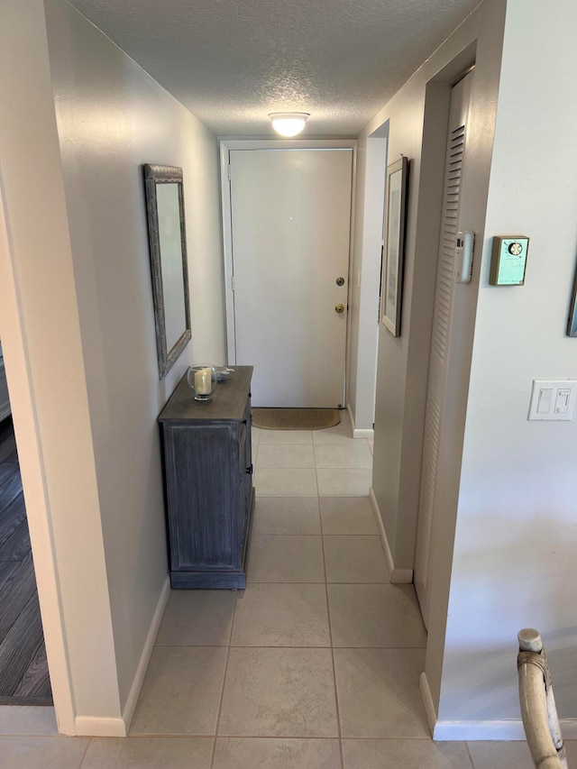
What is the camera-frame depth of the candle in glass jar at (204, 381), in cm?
244.1
